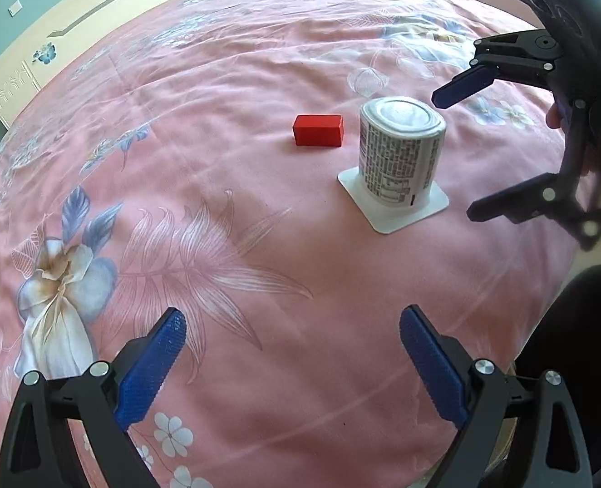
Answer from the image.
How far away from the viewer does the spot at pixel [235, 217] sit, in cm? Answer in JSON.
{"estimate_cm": 19.7}

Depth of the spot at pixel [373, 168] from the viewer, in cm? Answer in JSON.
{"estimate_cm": 15.3}

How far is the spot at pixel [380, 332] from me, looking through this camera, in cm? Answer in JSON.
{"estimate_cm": 13.9}

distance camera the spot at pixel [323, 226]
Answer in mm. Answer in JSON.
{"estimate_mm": 176}

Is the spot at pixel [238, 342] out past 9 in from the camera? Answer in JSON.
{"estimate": false}

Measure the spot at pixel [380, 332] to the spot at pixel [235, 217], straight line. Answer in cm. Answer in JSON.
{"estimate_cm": 12.6}

